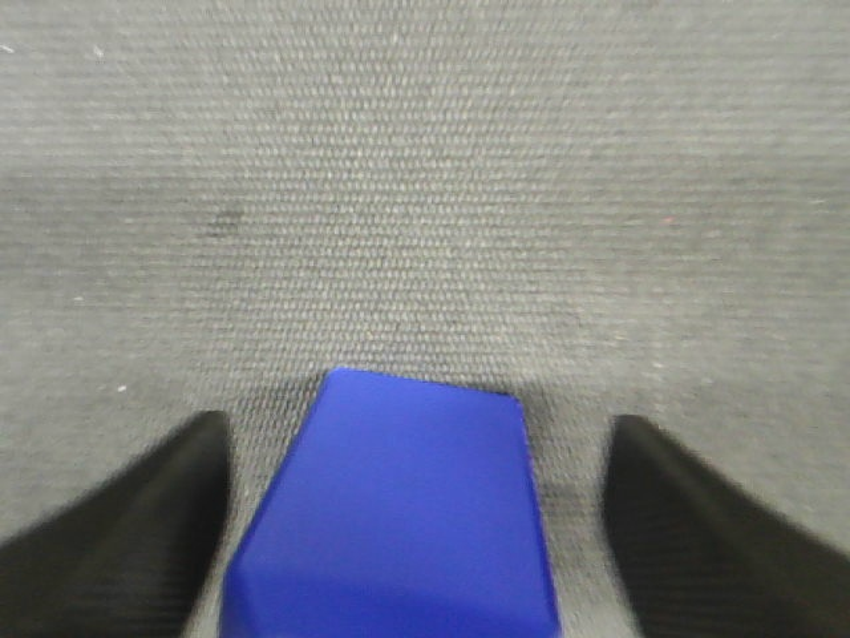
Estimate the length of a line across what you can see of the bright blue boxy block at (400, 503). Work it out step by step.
Real size ≈ 4.3 cm
Edges: (262, 503), (535, 503)
Size in the image = 535 - 262 = 273 px
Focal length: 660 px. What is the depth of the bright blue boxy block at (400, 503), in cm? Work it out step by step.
Distance from the camera = focal length * real size / size in the image = 660 * 4.3 / 273 = 10.4 cm
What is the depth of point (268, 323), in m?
0.153
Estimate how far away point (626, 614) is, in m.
0.164
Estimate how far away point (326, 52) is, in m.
0.137
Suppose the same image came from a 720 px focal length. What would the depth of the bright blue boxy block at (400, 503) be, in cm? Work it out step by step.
Distance from the camera = focal length * real size / size in the image = 720 * 4.3 / 273 = 11.3 cm
